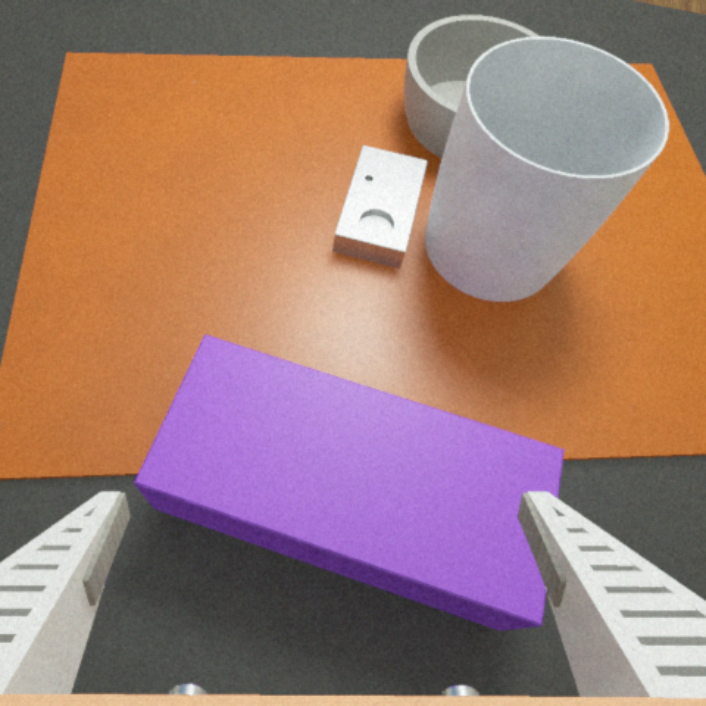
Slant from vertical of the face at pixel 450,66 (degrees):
16
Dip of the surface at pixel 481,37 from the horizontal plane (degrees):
85
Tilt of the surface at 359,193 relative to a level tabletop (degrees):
0
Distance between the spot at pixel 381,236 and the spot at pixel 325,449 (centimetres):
15
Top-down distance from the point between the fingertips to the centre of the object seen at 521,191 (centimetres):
22
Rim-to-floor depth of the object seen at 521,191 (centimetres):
10
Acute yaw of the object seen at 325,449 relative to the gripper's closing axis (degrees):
18
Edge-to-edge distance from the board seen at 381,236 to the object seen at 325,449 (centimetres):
10
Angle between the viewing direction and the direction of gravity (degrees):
28
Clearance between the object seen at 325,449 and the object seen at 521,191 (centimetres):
9
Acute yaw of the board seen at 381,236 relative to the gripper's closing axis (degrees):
75
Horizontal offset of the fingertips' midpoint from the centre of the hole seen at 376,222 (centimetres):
19
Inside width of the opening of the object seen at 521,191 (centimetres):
9
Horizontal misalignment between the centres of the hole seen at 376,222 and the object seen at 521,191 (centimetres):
7
